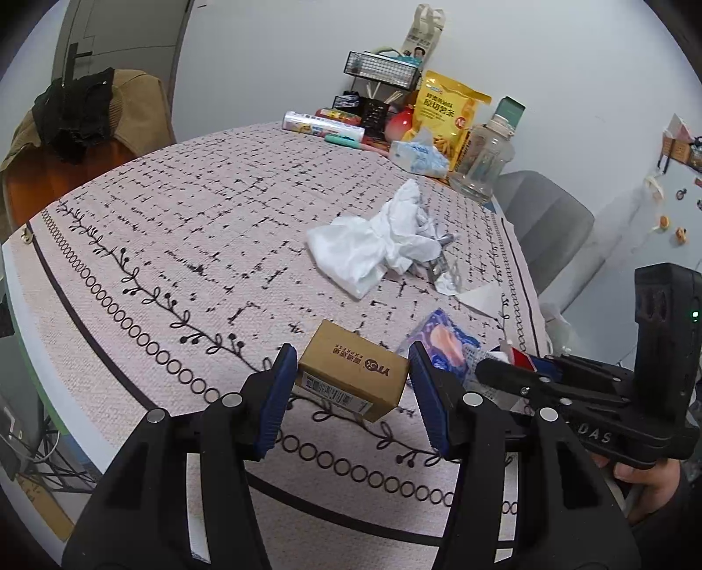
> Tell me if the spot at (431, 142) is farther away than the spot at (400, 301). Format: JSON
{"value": true}
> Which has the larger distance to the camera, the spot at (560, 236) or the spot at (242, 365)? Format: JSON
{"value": "spot at (560, 236)"}
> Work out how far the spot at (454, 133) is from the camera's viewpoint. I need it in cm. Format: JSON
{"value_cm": 65.7}
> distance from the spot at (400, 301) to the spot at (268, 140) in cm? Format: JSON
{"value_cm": 44.1}
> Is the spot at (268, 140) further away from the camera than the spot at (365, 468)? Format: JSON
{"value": true}
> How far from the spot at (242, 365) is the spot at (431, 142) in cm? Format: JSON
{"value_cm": 62.6}
